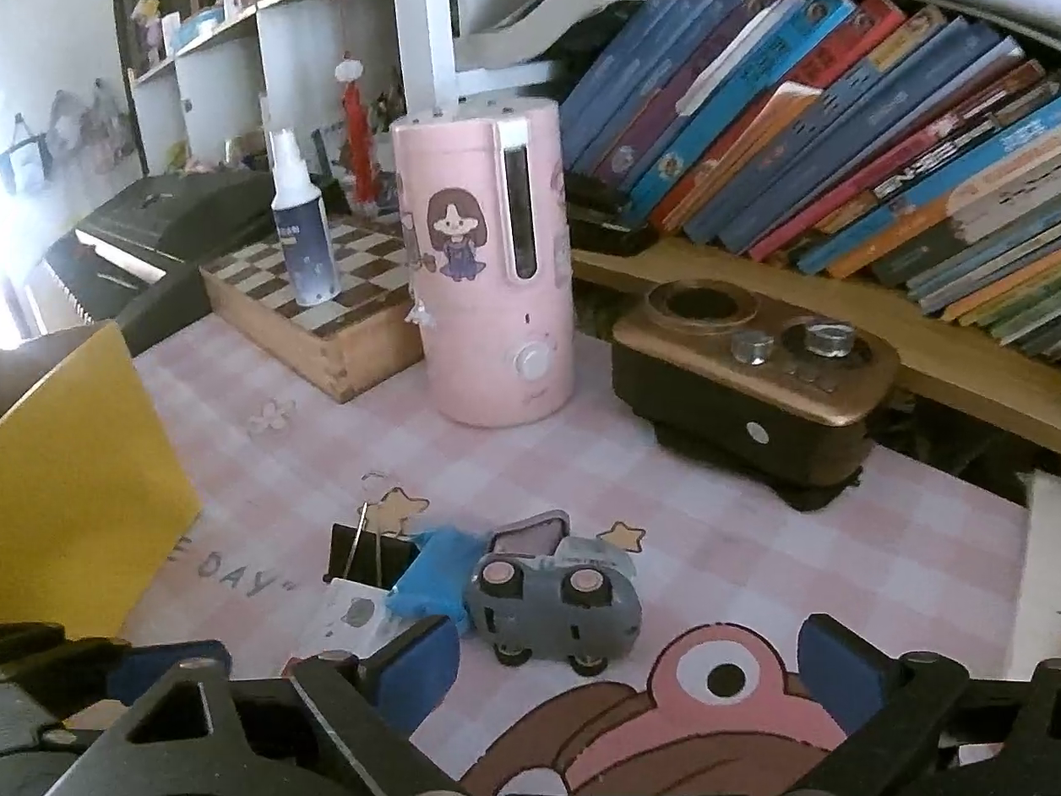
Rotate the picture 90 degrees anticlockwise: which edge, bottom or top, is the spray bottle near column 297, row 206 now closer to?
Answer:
bottom
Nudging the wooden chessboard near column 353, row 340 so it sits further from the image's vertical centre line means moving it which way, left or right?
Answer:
left
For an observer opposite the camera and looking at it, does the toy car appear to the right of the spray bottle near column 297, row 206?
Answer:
no
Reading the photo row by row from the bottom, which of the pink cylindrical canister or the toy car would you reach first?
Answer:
the toy car
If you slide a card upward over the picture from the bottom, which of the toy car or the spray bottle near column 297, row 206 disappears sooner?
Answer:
the toy car
